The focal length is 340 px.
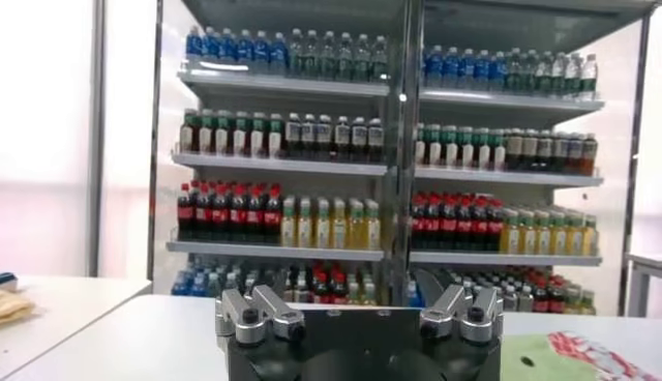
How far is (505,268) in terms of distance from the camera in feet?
4.894

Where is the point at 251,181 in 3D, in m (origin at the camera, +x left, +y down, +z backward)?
(0.357, -0.053, -1.476)

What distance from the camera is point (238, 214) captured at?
4.271ft

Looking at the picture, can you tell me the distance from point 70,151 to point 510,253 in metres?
2.110

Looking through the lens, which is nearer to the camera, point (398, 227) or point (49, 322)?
point (49, 322)

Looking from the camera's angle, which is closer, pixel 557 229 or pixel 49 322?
pixel 49 322

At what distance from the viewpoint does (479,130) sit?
1345 mm

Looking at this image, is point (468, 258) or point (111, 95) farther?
point (111, 95)

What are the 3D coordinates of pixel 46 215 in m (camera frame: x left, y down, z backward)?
(1.404, 0.107, -1.637)

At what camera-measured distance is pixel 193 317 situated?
52.6cm

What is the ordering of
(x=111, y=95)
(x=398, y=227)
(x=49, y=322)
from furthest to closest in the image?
(x=111, y=95) → (x=398, y=227) → (x=49, y=322)

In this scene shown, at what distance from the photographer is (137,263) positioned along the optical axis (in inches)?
72.58

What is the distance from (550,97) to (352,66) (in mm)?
778

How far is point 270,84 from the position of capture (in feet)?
4.255

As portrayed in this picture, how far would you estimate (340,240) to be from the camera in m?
1.308

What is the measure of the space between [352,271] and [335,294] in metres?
0.170

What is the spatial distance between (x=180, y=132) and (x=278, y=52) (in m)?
0.488

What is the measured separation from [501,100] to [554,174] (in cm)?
38.0

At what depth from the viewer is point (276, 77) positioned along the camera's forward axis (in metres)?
1.313

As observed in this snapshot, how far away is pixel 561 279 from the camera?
54.64 inches

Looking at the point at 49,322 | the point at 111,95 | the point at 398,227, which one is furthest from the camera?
the point at 111,95

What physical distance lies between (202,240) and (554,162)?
55.66 inches

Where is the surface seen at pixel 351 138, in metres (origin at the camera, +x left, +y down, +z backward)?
(-0.068, -0.221, -1.356)
